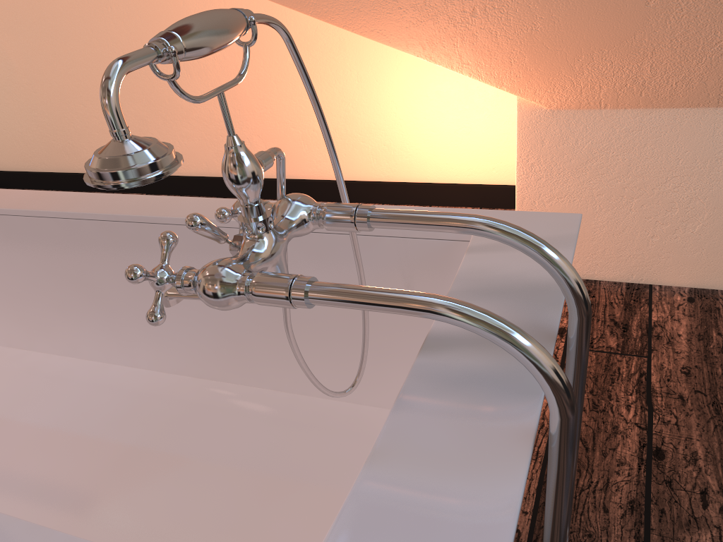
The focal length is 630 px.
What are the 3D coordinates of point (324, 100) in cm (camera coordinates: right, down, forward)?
(-15, -80, 256)

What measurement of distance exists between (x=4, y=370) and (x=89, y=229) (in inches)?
18.8

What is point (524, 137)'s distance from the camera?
180 cm

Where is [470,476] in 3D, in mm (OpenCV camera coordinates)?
(95, 157, 547)

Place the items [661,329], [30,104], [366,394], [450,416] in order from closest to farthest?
[450,416] < [366,394] < [661,329] < [30,104]

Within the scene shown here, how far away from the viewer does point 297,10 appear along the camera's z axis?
1559 millimetres

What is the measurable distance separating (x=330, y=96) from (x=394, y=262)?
5.63 feet

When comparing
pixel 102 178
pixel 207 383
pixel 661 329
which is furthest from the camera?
pixel 661 329

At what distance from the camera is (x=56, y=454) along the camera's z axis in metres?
1.18

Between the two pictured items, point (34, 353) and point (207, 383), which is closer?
point (207, 383)

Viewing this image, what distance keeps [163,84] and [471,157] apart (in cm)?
141

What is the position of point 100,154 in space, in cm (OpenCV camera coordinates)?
(-18, -10, 44)

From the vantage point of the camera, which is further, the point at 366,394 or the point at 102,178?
the point at 366,394

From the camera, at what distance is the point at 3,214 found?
1.28m

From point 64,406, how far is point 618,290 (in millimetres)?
1570

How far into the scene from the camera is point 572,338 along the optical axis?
67 centimetres

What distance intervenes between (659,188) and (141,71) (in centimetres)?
220

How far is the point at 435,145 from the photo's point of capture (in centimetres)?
250

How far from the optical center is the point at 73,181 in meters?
3.32

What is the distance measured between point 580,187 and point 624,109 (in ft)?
0.83

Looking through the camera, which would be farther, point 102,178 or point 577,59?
point 577,59

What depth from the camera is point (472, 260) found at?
0.86 m

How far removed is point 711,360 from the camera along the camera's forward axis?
63.7 inches
